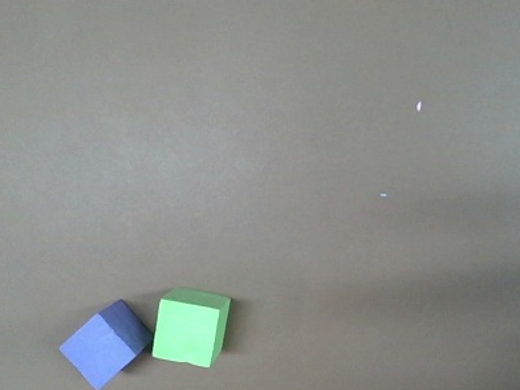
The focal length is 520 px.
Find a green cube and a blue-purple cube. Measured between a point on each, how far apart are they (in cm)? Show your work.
Green cube: pixel (193, 316), depth ≈ 49.9 cm
Blue-purple cube: pixel (110, 340), depth ≈ 51.5 cm
Difference in the image plane ≈ 8.8 cm
Depth difference = 51.5 - 49.9 = 1.6 cm
Distance = √(difference in the image plane² + depth difference²) = √(8.8² + 1.6²) = 8.9 cm
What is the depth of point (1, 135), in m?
0.560
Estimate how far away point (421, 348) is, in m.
0.534
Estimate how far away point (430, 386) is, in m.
0.539
